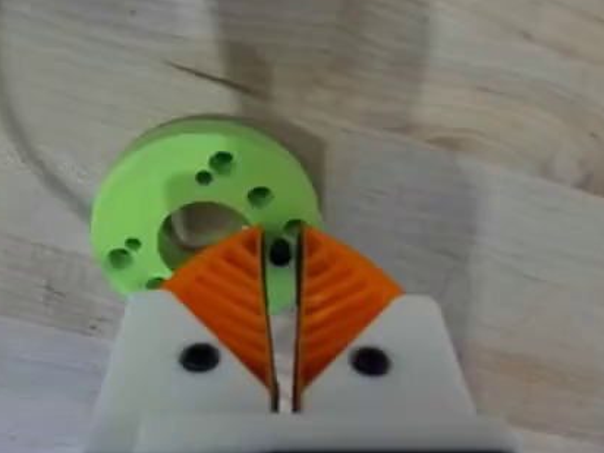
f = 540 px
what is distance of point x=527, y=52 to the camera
around 19.7 centimetres
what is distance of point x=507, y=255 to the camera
around 24.3 centimetres
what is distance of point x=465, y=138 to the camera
around 21.2 centimetres
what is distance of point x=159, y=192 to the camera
around 19.1 centimetres
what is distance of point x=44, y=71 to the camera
around 18.6 centimetres
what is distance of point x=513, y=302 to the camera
around 25.7 centimetres
